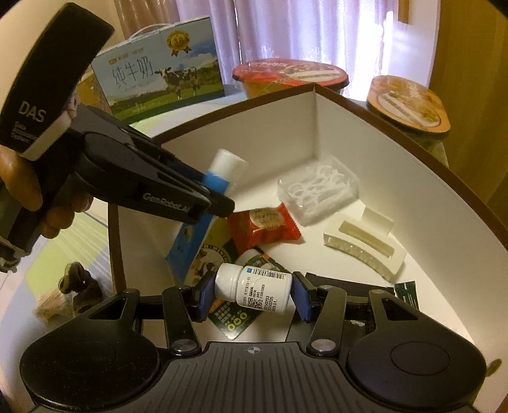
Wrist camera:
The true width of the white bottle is 2 cm.
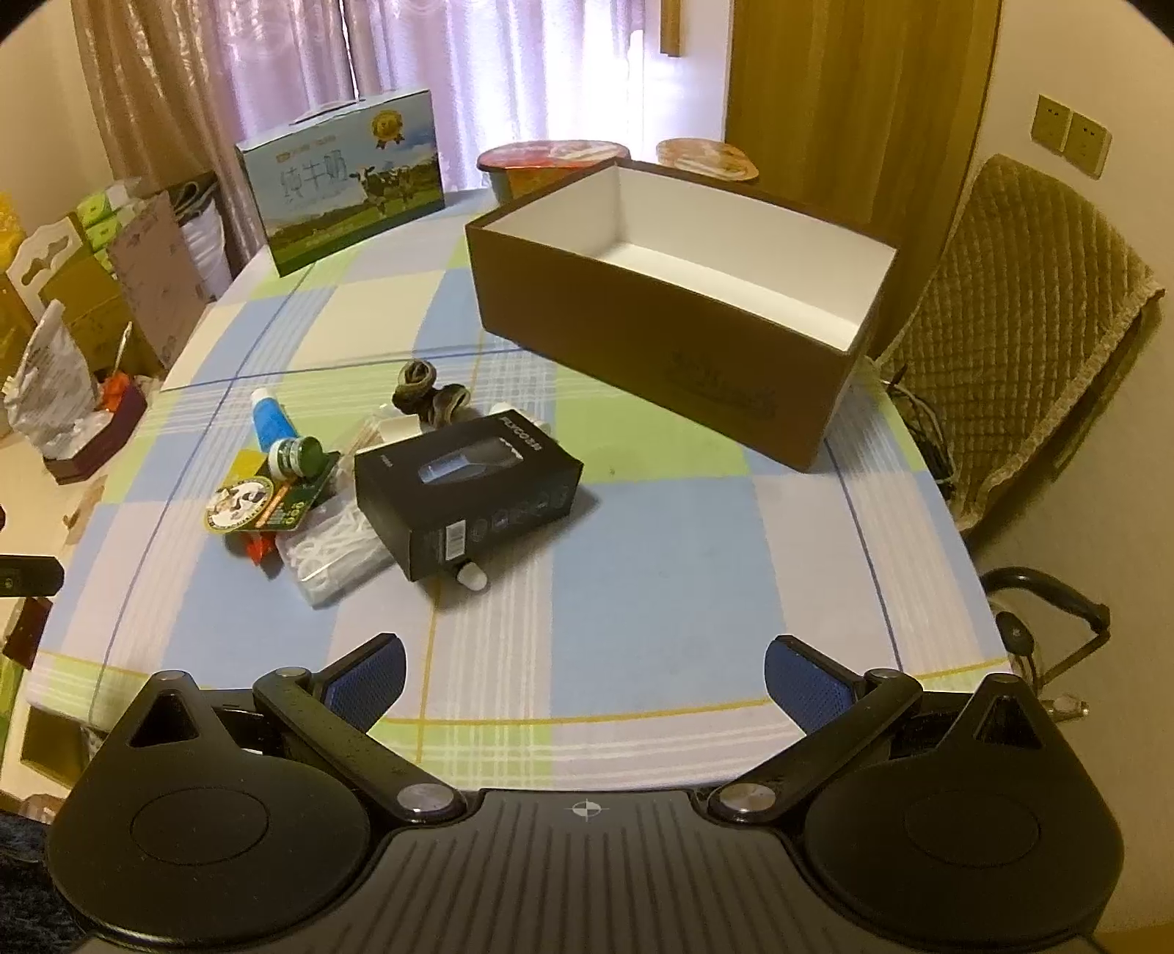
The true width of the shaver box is 8 cm.
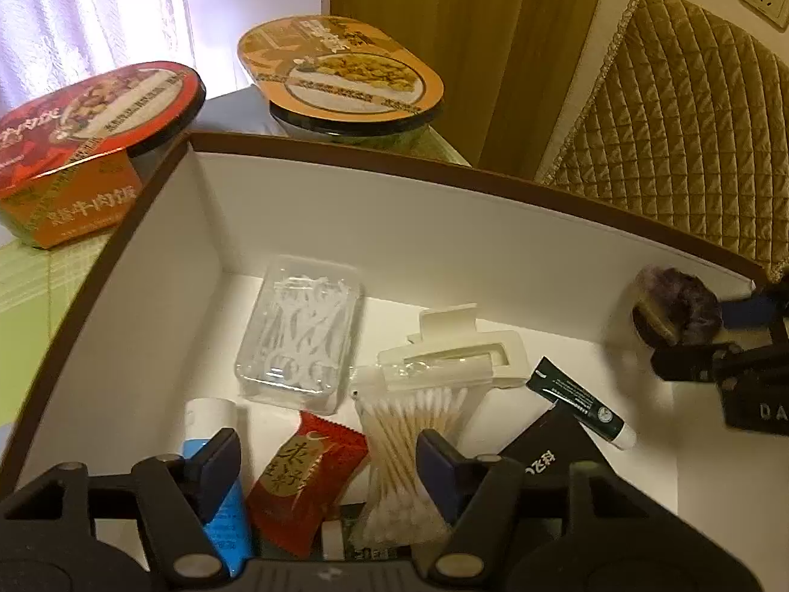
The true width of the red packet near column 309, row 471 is 4 cm.
